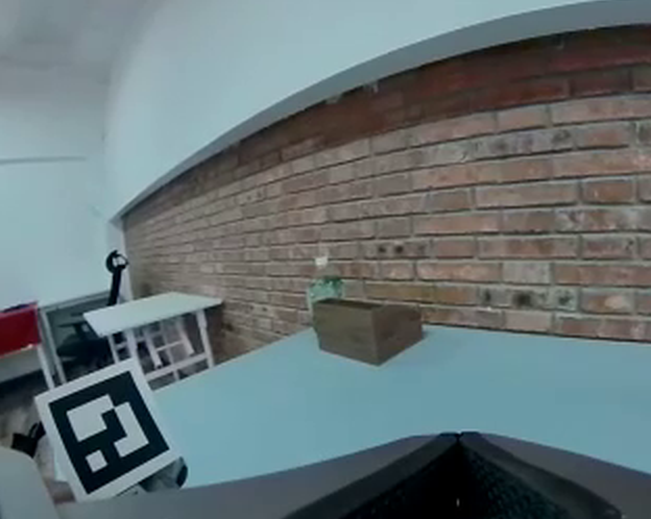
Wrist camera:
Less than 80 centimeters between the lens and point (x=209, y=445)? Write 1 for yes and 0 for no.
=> 1
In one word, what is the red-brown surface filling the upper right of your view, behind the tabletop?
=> Wall
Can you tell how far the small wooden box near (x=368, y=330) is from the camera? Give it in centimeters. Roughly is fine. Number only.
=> 60
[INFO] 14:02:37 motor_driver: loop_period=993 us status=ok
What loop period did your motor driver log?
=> 993 us
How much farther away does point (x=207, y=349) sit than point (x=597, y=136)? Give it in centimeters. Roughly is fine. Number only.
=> 119
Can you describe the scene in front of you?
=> A brown box sits on a pale blue tabletop, with a greenish clear bottle just behind it, and a brick wall runs along the back. To the left there is a black and white square marker, with a white table and something red further away. The dark edge of the gripper shows at the bottom.
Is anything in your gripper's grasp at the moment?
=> No, I can't see it holding or touching anything.
